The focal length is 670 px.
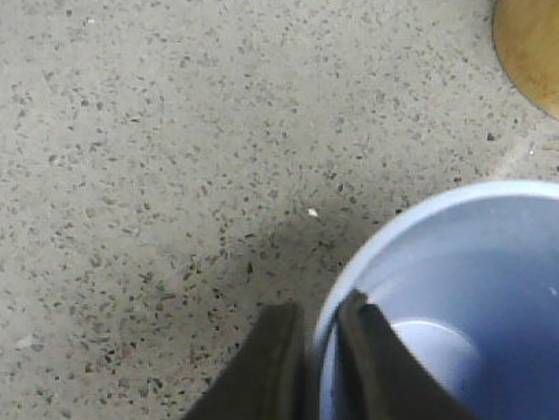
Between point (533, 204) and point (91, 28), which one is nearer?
point (533, 204)

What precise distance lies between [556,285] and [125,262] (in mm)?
138

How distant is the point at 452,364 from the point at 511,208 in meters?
0.08

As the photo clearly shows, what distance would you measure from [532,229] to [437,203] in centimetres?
2.6

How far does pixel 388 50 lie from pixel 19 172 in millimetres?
139

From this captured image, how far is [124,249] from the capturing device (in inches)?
9.05

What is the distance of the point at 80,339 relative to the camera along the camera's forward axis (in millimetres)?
221

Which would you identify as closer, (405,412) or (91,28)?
(405,412)

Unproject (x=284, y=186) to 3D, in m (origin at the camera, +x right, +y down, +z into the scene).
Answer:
(0.002, -0.008, 0.237)

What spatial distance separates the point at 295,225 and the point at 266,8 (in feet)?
0.28

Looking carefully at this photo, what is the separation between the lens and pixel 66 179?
0.24 meters

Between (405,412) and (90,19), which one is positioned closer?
(405,412)

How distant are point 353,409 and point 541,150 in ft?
0.57

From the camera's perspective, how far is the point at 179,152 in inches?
9.45

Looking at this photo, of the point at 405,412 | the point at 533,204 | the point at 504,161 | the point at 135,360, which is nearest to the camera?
the point at 405,412

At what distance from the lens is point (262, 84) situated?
248 mm

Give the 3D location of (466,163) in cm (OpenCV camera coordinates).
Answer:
(6.7, -1.7, 24.1)

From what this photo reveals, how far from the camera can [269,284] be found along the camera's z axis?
8.95 inches

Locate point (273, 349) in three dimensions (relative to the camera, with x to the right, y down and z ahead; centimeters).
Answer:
(-0.1, 2.0, 10.0)

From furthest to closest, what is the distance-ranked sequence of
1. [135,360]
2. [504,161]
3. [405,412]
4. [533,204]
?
[504,161] → [135,360] → [533,204] → [405,412]

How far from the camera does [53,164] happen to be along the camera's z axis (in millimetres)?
238

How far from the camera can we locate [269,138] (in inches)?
9.54

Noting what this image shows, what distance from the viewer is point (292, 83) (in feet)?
0.82
